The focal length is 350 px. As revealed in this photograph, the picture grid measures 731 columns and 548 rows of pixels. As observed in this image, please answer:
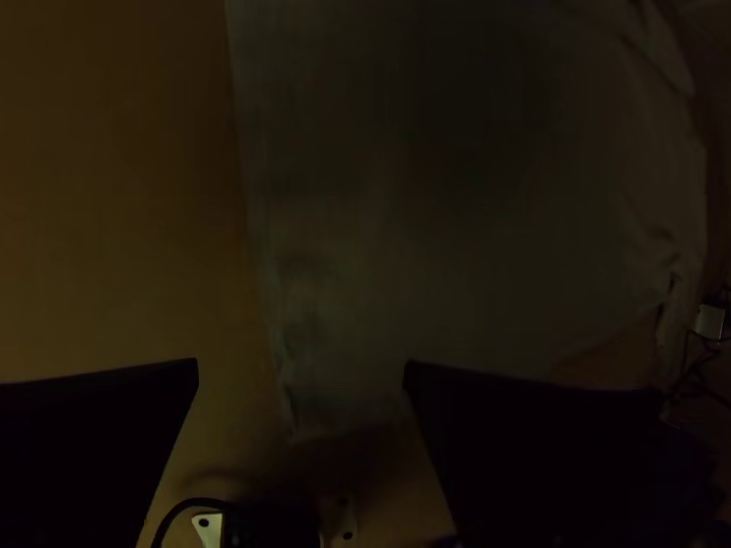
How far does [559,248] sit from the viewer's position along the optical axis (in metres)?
0.230

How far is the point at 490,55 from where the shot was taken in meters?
0.198

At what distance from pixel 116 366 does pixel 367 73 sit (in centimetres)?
21.9

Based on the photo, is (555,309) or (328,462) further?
(555,309)

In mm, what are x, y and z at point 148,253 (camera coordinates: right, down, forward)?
(-109, -11, 154)

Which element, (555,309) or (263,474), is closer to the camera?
(263,474)

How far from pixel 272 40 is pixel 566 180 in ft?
0.720

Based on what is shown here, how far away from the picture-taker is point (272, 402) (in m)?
0.183

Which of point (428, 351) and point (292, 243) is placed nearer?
point (292, 243)

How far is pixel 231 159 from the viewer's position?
0.162 m

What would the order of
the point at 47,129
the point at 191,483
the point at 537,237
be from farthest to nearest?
the point at 537,237 → the point at 191,483 → the point at 47,129

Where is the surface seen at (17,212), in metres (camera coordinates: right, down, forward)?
(-0.197, -0.038, 0.125)

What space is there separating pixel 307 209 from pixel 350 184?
27mm

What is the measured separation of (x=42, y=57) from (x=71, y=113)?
0.059 m

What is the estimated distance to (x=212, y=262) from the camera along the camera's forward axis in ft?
0.541

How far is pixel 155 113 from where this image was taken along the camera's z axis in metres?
0.146

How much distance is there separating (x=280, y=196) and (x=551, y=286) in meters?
0.195

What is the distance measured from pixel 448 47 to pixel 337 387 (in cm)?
22.2

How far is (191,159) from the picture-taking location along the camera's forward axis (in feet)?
0.511

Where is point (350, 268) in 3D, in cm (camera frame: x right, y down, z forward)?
(-0.8, -0.3, 18.6)

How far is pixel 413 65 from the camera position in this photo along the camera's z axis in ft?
0.601

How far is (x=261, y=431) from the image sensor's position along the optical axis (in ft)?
0.600

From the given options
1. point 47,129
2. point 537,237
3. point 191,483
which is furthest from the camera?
point 537,237
